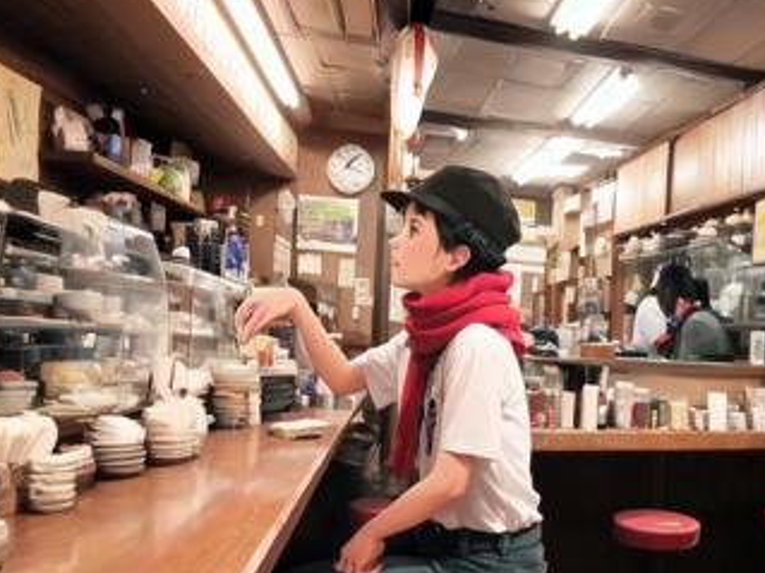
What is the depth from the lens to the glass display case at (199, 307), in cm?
238.5
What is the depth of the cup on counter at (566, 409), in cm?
324.8
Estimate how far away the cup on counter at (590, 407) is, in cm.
324.2
